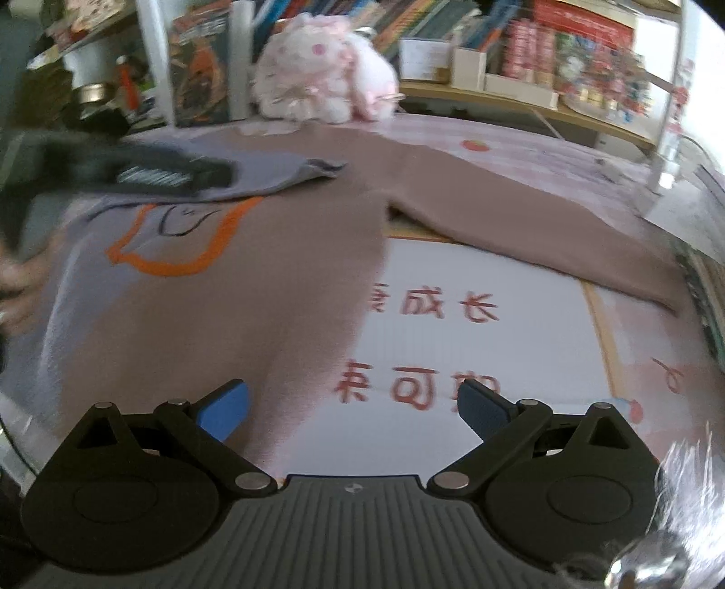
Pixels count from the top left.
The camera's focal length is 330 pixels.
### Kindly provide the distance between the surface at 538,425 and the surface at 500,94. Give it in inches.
Just about 21.5 inches.

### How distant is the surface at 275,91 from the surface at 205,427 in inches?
Around 19.8 inches, point to point.

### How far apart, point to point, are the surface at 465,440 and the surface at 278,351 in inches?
Roughly 4.4 inches.

